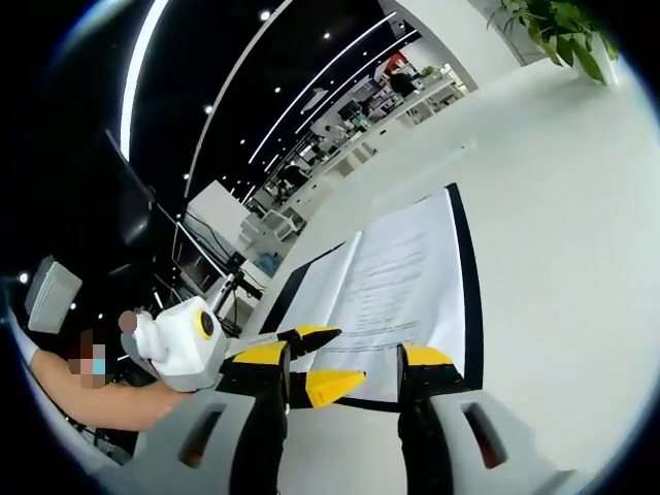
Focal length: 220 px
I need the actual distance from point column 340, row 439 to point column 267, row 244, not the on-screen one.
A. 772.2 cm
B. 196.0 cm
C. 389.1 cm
C
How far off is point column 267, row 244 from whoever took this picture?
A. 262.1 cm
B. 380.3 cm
B
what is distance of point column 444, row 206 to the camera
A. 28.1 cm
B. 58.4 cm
A
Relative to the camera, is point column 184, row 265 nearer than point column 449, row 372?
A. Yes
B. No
B
